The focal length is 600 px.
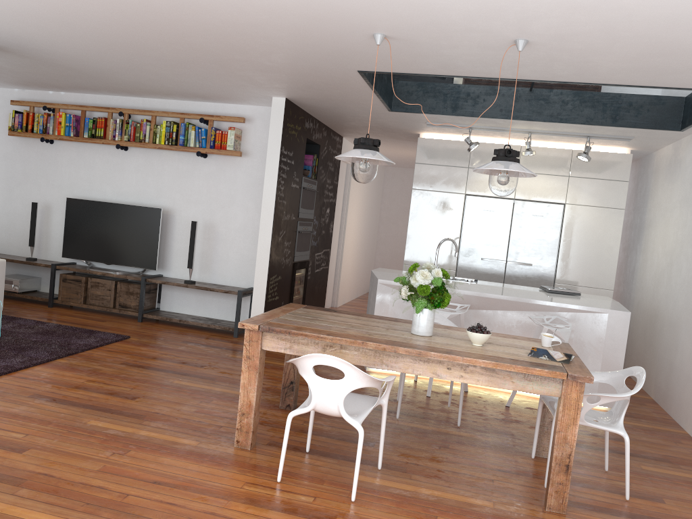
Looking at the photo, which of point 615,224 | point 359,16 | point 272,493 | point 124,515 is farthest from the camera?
point 615,224

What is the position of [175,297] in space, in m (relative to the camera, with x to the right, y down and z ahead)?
(-1.97, 0.44, 6.91)

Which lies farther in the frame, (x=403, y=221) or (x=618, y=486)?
(x=403, y=221)

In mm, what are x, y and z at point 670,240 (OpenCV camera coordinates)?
(3128, -179, 5784)

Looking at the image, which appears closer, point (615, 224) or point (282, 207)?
point (282, 207)

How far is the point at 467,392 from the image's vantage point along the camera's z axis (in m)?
5.18

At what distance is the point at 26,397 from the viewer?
12.8ft

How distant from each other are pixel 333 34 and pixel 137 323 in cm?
414

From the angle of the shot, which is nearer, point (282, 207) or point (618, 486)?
point (618, 486)

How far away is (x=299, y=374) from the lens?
425 cm

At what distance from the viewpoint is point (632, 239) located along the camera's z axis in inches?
285

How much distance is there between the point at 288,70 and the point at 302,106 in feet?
5.03

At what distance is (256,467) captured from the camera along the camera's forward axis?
10.6ft

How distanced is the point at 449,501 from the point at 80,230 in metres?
5.52

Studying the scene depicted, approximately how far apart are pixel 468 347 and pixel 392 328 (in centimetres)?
53

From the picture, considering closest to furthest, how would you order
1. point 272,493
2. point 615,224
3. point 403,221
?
point 272,493 → point 615,224 → point 403,221

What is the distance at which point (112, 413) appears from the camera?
3773mm

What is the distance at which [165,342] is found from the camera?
5.82 m

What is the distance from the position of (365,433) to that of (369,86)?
2.81 m

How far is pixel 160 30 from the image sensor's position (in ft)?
13.3

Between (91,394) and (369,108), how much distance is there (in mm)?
3690

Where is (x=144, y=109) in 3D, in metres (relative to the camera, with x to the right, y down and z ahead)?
(-2.32, -1.72, 6.90)

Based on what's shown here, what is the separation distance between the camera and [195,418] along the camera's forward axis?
3.85 meters
